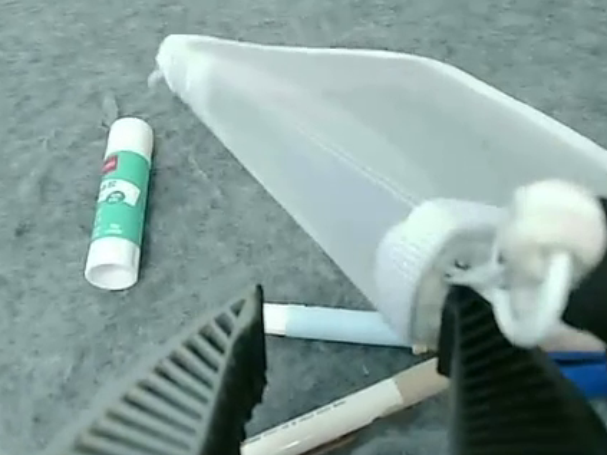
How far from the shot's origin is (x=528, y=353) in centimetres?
9.9

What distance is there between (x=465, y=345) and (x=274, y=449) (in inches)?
4.49

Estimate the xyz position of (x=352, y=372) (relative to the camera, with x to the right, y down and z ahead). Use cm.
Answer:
(1.6, 4.8, 21.6)

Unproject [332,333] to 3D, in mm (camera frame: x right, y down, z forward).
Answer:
(10, 36, 219)

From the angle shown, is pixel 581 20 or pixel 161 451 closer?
pixel 161 451

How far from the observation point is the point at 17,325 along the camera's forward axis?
0.235m

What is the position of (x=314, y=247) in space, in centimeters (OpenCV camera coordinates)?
(0.4, 0.8, 24.2)

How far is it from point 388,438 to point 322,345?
0.122 ft

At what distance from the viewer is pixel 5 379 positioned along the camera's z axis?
8.84 inches

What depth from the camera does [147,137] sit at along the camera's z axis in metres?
0.267

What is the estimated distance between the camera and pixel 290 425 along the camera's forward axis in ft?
0.666

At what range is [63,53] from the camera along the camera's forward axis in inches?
12.04

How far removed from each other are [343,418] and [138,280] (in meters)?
0.091

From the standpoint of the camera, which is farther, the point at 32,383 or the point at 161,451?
the point at 32,383

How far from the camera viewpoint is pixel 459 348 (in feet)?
0.330

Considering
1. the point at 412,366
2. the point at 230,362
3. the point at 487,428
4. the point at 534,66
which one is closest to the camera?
the point at 487,428

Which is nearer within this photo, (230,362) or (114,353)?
(230,362)

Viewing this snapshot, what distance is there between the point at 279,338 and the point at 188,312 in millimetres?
34

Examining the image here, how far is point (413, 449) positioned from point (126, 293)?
0.372ft

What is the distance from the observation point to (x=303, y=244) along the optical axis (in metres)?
0.242

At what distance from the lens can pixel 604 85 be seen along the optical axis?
0.272 meters

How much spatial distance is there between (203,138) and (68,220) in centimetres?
6.2

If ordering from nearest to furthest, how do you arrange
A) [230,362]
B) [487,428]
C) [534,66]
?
[487,428] → [230,362] → [534,66]
